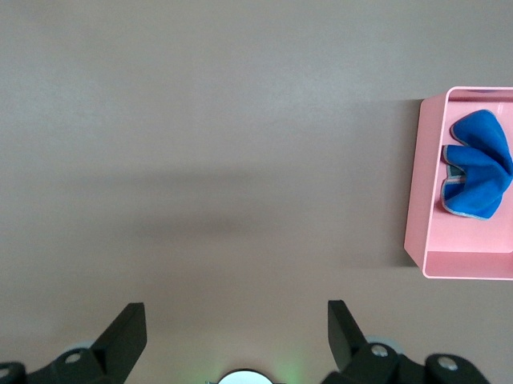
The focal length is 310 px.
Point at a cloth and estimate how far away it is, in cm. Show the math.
Location: (478, 174)
Endpoints: (476, 218), (478, 110)
Span in pixels = sqrt((478 - 476)^2 + (218 - 110)^2) = 108 px
Real span: about 19.4 cm
Distance from the camera = focal length * real span / span in pixels = 310 * 19.4 / 108 = 55.7 cm
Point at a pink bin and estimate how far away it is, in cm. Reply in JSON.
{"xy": [417, 200], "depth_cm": 57.4}
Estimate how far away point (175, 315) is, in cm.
68.6
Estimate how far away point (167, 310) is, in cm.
68.5
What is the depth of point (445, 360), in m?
0.096
